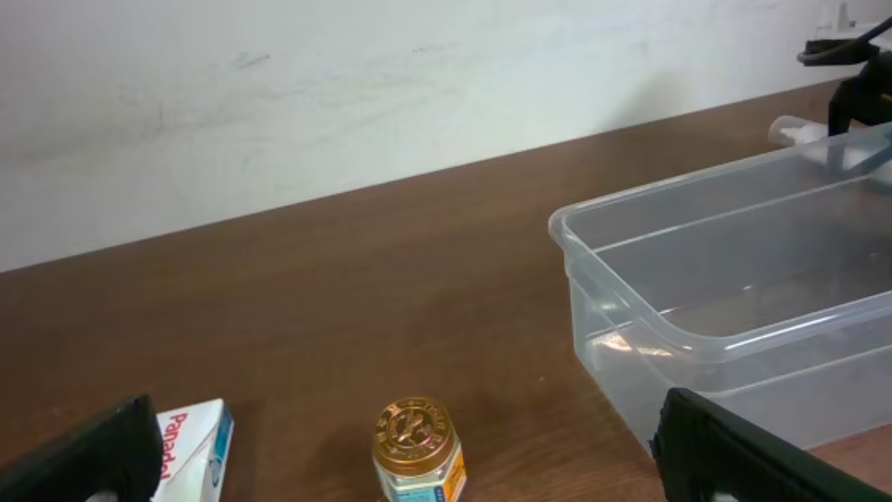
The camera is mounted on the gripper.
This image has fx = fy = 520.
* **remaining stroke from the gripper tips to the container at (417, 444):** 4 inches.
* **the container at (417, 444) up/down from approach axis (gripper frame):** Down: 5 inches.
